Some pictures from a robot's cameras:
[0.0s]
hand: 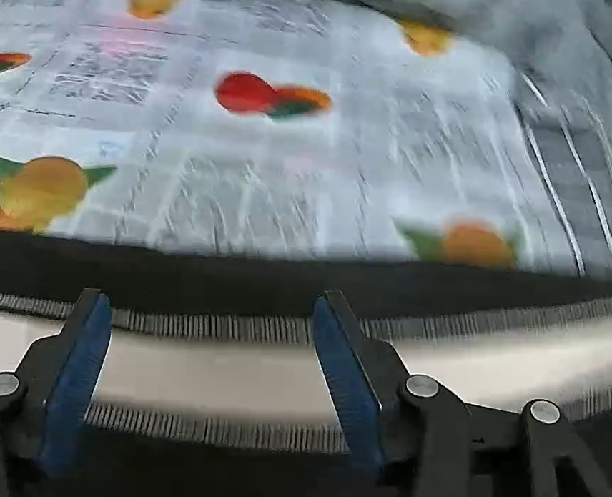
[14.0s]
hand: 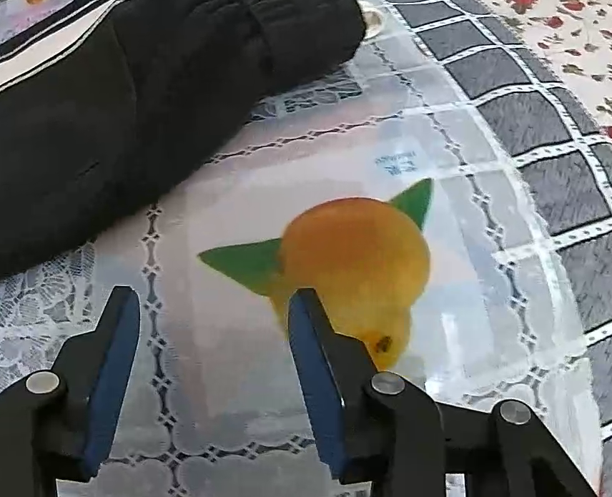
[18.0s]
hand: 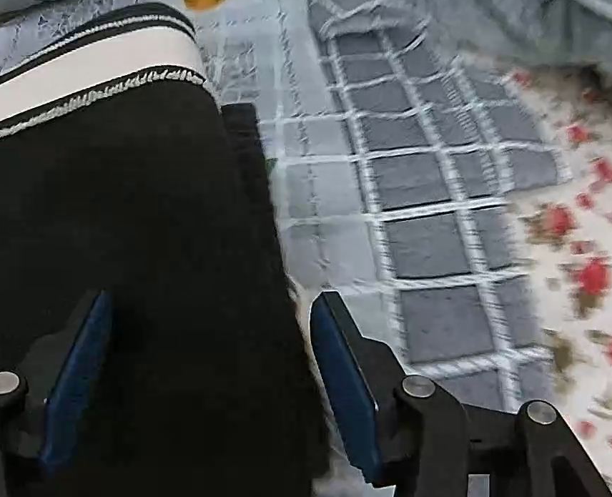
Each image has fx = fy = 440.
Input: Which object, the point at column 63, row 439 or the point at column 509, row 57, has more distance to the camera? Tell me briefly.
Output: My answer is the point at column 509, row 57.
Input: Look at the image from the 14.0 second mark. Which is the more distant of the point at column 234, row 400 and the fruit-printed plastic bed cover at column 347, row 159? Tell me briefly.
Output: I'd go with the fruit-printed plastic bed cover at column 347, row 159.
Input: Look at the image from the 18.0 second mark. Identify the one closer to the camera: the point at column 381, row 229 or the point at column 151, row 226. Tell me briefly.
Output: That would be the point at column 151, row 226.
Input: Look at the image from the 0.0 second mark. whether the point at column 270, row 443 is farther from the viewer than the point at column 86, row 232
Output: nope
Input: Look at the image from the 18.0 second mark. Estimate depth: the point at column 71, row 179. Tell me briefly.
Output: Roughly 12.2 centimeters.
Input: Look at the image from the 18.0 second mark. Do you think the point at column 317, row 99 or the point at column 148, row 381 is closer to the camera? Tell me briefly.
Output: the point at column 148, row 381
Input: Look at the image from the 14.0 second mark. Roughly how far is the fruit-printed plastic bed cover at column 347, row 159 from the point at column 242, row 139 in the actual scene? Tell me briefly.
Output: Just about 4.8 centimeters.
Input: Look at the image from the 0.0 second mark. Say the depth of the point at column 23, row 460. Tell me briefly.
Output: About 5.7 centimeters.
